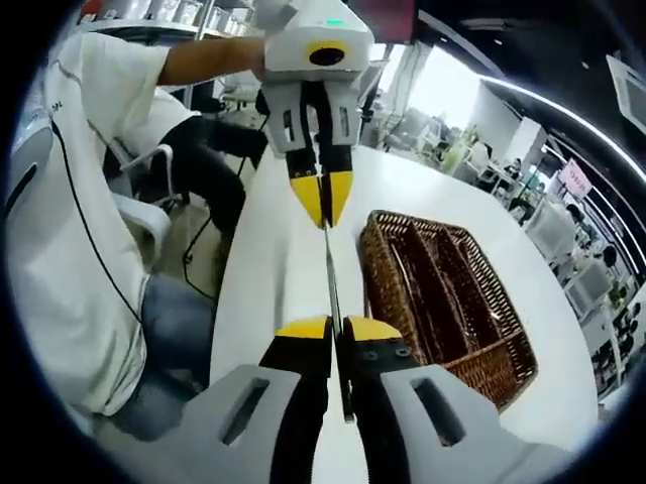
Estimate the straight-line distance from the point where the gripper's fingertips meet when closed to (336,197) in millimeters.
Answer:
91

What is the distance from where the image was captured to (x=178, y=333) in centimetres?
29.0

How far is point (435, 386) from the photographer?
0.156ft

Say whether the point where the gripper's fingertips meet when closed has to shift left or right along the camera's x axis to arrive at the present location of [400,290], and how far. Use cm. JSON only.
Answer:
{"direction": "right", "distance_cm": 6.4}

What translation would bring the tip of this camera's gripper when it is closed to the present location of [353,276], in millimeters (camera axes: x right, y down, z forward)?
(16, 17, 165)

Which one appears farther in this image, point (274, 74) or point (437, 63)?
point (437, 63)

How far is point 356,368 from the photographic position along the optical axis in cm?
6.4

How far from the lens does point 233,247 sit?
10.40 inches

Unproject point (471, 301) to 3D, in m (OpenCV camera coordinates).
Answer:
(0.222, 0.124, 0.277)

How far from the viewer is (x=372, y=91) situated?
2.668 feet

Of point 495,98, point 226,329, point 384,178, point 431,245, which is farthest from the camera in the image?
point 495,98

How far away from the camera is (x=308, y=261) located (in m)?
0.290

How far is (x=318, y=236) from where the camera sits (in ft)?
1.090

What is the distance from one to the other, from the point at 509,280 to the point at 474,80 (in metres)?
5.200

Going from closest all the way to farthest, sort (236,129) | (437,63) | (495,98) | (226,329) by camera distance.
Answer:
(226,329) → (236,129) → (437,63) → (495,98)

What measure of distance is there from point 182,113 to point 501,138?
6100mm

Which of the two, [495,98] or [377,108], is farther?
[495,98]

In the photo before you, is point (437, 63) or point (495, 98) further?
point (495, 98)

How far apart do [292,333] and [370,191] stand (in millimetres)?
448

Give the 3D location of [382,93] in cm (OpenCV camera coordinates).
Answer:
(64.4, -177.8, 243.7)

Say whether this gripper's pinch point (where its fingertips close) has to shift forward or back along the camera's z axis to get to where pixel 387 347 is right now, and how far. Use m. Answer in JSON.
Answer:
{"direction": "back", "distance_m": 0.052}

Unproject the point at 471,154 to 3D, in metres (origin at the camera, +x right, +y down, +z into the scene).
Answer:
(2.398, -1.227, 3.023)

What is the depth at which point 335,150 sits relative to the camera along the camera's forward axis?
16.6cm

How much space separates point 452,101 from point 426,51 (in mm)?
1222

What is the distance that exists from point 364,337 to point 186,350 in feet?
1.347

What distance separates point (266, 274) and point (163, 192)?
80.6 centimetres

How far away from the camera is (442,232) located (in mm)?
380
